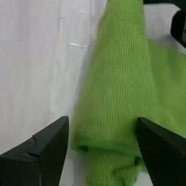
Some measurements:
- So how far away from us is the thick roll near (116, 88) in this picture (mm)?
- The camera is 123 millimeters from the thick roll near (116, 88).
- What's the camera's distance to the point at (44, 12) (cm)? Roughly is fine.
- The camera is 19 centimeters from the point at (44, 12).
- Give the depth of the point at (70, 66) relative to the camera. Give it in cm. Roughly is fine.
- That's 17 centimeters.
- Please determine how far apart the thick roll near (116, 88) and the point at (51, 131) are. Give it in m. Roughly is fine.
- Around 0.06 meters, point to point.
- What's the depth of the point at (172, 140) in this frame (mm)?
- Its depth is about 74 millimeters.
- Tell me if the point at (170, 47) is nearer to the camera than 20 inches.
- yes
